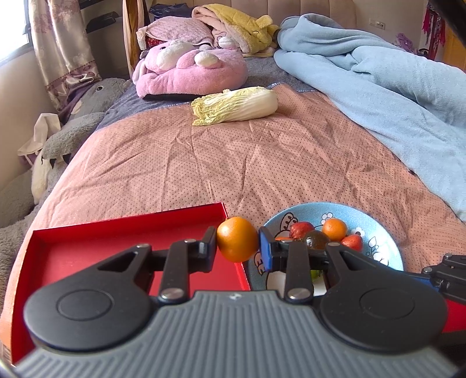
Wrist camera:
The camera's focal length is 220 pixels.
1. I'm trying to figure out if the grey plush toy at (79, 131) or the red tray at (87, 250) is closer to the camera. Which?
red tray
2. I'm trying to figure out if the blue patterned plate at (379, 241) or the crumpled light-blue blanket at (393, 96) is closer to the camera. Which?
blue patterned plate
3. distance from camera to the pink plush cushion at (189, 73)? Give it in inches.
21.8
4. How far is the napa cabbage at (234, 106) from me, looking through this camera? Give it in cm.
48.7
